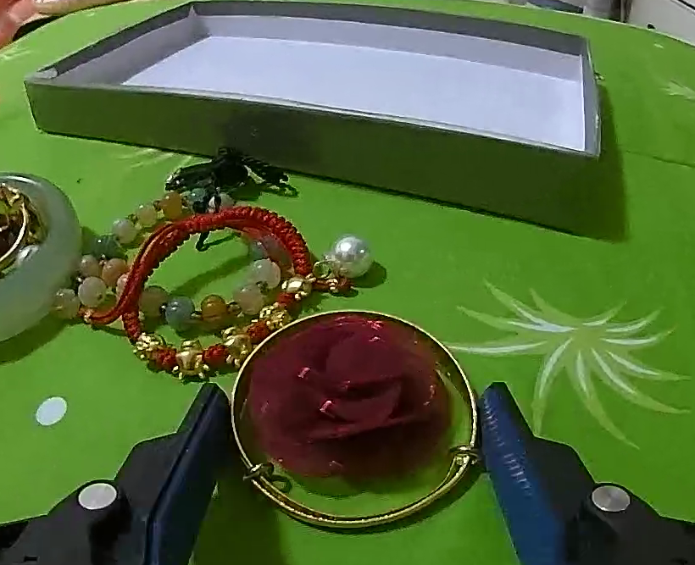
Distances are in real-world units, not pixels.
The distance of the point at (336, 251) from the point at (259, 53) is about 22.6 centimeters.
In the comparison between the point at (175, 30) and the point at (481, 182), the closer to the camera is the point at (481, 182).
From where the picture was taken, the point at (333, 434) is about 11.2 centimeters away.
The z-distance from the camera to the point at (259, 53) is 32.7 centimeters.
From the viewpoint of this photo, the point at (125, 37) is 30.6 centimeters away.
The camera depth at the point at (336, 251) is 16.3 centimeters.
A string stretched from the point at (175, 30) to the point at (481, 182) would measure 28.5 centimeters.
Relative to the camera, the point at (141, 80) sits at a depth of 30.5 centimeters.
